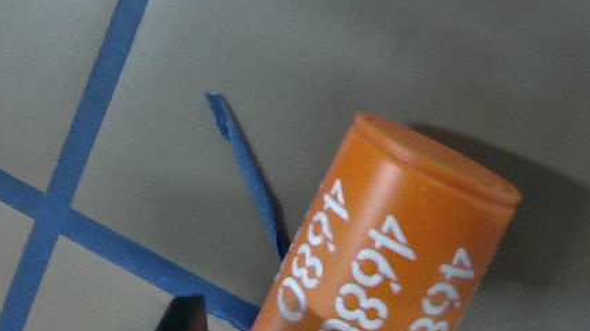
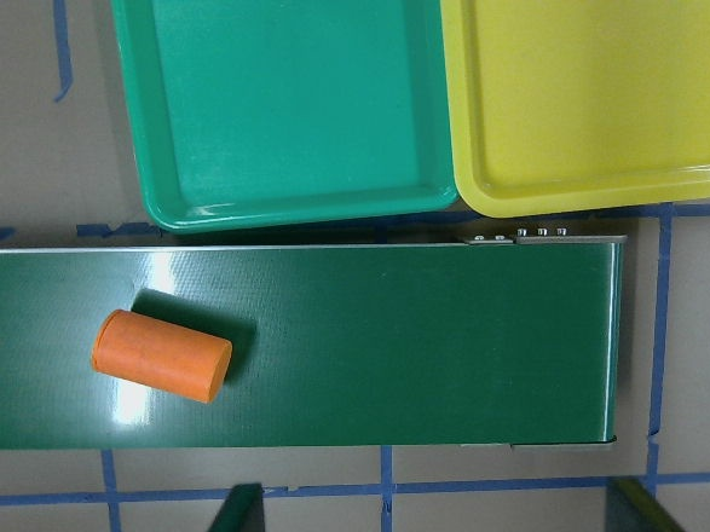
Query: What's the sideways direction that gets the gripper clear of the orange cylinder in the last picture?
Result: right
